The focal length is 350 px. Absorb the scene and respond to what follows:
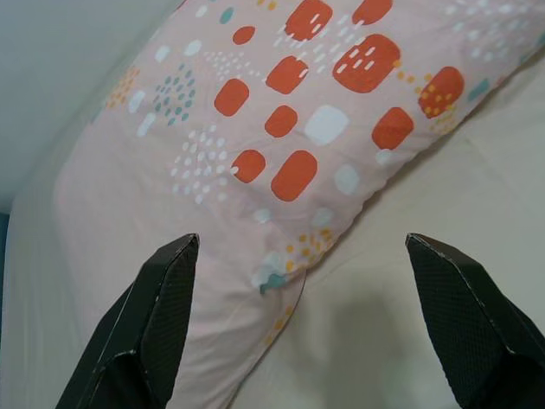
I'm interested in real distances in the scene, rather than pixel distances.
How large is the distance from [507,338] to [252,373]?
0.907ft

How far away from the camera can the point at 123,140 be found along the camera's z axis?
1.136 feet

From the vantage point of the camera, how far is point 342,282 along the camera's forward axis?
29.6 cm

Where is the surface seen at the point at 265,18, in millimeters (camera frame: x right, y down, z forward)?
(-6, -153, 290)

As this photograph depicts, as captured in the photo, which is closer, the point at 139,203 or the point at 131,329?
the point at 131,329

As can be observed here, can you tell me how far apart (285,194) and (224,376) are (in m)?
0.163

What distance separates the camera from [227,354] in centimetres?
28.4

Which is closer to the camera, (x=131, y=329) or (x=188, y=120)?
(x=131, y=329)

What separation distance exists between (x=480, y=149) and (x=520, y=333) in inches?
9.98

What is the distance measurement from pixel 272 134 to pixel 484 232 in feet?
0.565

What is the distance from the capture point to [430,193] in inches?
11.29

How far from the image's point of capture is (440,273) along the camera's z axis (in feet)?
0.304

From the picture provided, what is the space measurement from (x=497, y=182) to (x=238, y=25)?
9.65 inches

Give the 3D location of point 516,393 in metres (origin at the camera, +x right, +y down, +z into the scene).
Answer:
(0.048, 0.037, 0.071)

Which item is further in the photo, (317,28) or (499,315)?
(317,28)

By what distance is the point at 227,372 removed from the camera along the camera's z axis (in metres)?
0.295

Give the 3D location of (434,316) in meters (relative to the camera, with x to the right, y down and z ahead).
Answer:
(0.044, 0.031, 0.097)

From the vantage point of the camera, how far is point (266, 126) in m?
0.265

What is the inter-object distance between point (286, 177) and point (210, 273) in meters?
0.089

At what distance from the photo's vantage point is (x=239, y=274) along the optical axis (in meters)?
0.258

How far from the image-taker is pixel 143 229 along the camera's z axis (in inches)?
11.97
